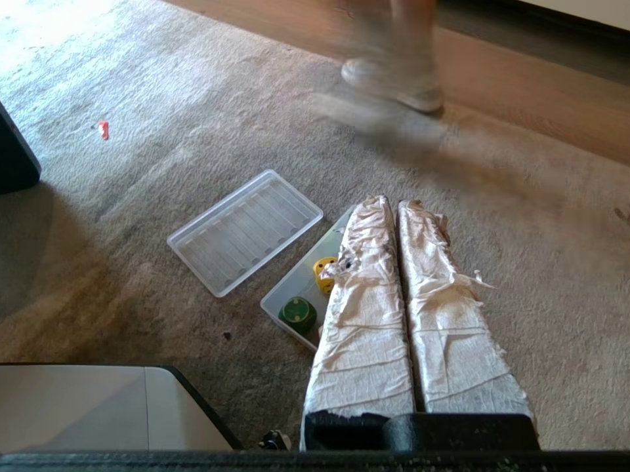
Which of the surface at 298,225 or the surface at 540,375 is the shorter distance from the camera?
=> The surface at 540,375
From where this photo was taken, how far away is the surface at 322,94?
=> ~111.4 centimeters
How far is the surface at 519,88 from the surface at 179,42?
=> ~98.1 centimeters
Are the camera and the surface at 519,88 less than 200 centimeters apart?
=> Yep
does the camera sit more than 60 centimeters from the surface at 179,42
=> Yep
Tell me the distance between the camera and the surface at 594,29.
=> ~117.9 centimeters
The surface at 298,225 and the surface at 322,94: distance?
=> ~42.5 centimeters
In this image, is the surface at 60,71 over 50 centimeters away from the camera?
=> Yep
